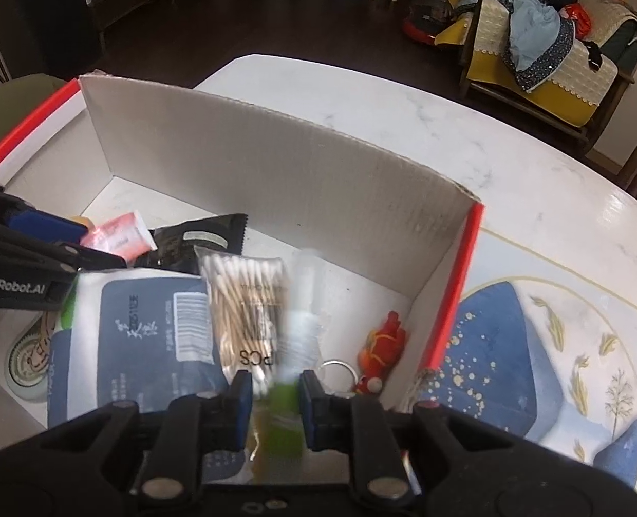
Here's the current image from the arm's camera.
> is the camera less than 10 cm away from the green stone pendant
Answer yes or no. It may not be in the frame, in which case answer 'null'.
null
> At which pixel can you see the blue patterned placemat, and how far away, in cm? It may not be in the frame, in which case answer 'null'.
[543, 350], 26 cm
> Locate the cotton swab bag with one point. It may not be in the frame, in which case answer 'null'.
[245, 309]
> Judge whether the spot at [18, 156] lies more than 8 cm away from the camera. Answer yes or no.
yes
